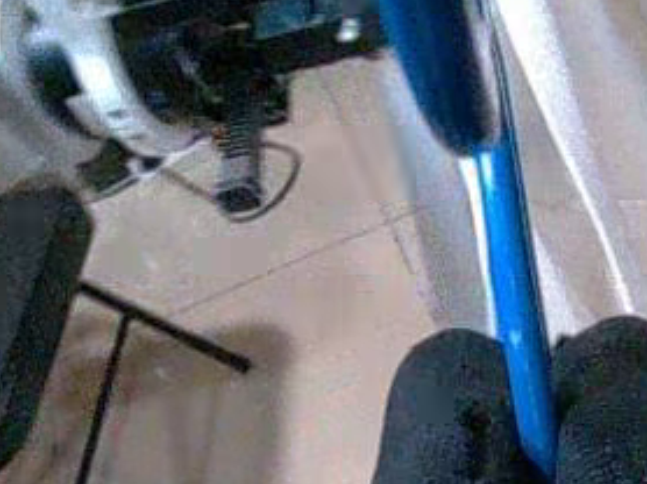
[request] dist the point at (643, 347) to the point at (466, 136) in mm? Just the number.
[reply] 30
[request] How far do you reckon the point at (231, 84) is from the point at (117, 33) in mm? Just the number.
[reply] 34
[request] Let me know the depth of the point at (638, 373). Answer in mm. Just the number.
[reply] 77
